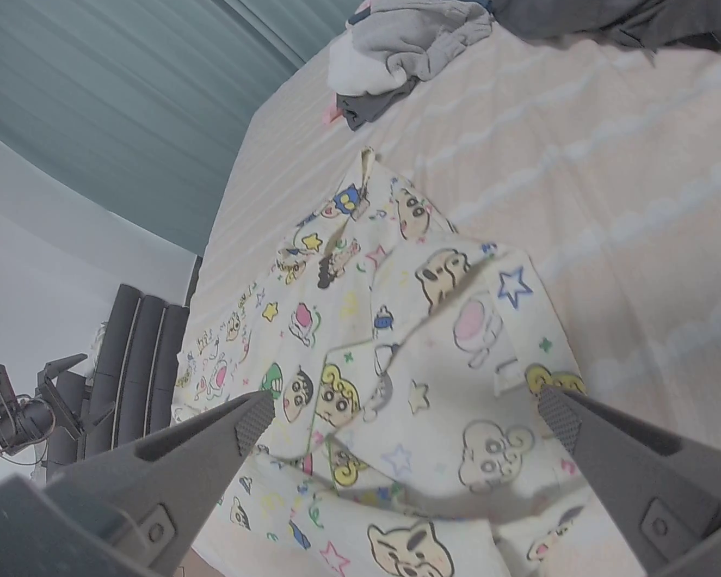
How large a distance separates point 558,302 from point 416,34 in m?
0.398

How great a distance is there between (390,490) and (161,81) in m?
1.841

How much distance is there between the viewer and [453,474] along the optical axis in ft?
0.503

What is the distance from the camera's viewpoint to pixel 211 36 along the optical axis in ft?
3.121

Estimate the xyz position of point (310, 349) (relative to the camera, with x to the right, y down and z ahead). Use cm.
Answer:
(-4.9, 5.9, 27.5)

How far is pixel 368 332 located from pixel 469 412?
10.6 centimetres

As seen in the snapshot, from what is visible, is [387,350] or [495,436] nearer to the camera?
[495,436]

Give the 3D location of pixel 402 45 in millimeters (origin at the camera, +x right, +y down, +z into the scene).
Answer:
(50, -332, 300)

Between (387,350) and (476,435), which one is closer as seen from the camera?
(476,435)

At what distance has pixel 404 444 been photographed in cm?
18.2

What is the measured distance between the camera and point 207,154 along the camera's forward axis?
4.968 feet

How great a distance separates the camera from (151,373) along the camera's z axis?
5.104 feet

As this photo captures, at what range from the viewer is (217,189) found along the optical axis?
174.4cm

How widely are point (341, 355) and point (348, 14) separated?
149.3 cm

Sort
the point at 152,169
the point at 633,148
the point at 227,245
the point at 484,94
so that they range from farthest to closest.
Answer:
1. the point at 152,169
2. the point at 227,245
3. the point at 484,94
4. the point at 633,148

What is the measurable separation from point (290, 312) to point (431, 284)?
0.190m

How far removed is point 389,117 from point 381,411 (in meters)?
0.359

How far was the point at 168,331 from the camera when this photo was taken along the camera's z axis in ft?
5.771

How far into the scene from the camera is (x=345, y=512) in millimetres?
154

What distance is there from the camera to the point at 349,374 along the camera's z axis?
0.225 metres

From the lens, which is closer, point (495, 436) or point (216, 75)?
point (495, 436)

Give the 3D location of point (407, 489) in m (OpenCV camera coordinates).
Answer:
(0.028, 0.137, 0.170)

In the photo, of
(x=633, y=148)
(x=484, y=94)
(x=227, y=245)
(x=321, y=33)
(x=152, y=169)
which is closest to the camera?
(x=633, y=148)
